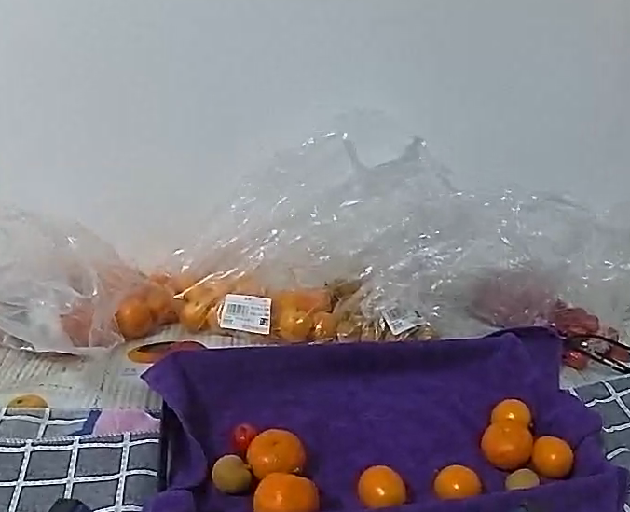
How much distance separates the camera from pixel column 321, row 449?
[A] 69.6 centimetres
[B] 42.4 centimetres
B
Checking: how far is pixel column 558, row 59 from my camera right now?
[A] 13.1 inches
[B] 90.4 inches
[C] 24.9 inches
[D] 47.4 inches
C
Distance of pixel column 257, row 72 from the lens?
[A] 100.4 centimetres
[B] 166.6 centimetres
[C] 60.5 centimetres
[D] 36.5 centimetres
C
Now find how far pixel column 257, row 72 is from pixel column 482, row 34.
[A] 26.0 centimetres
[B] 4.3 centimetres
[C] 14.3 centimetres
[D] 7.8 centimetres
A
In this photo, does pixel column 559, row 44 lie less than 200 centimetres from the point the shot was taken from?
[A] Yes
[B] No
A
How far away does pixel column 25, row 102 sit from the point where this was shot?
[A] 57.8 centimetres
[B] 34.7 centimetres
A
